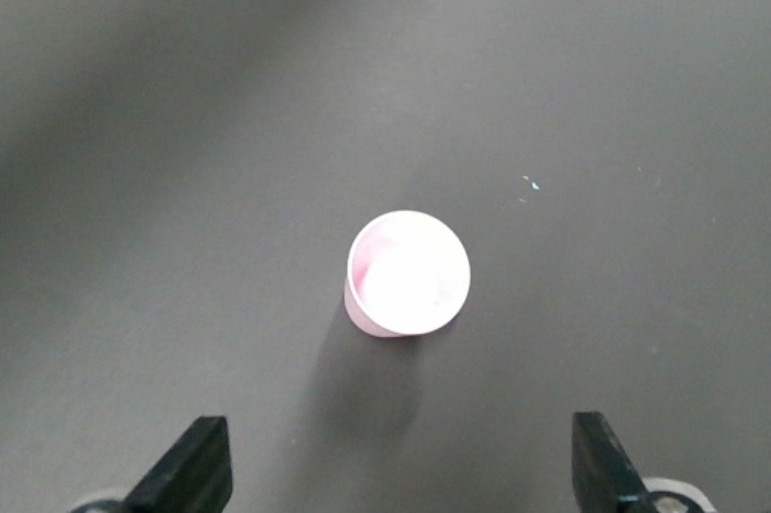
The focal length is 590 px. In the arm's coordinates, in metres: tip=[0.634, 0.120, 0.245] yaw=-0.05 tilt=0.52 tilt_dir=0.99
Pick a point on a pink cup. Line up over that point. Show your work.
Pink cup: at (407, 284)
Going straight down, the gripper lands at: (324, 452)
Error right in the image ≈ 0.051 m
Error up in the image ≈ 0.111 m
Image right, in the arm's axes = (cos(yaw), sin(yaw)) = (cos(-0.05), sin(-0.05)) = (0.999, -0.050)
Image up, in the arm's axes = (-sin(yaw), cos(yaw)) = (0.050, 0.999)
Move = error right × image right + error up × image up = 0.051 × (0.999, -0.050) + 0.111 × (0.050, 0.999) = (0.056, 0.108) m
Target = tip + move = (0.634, 0.120) + (0.056, 0.108) = (0.690, 0.228) m
Length of the move = √(0.056² + 0.108²) = 0.122 m
Lined up before moving (within 0.02 m)? 0.122 ≥ 0.02, so no
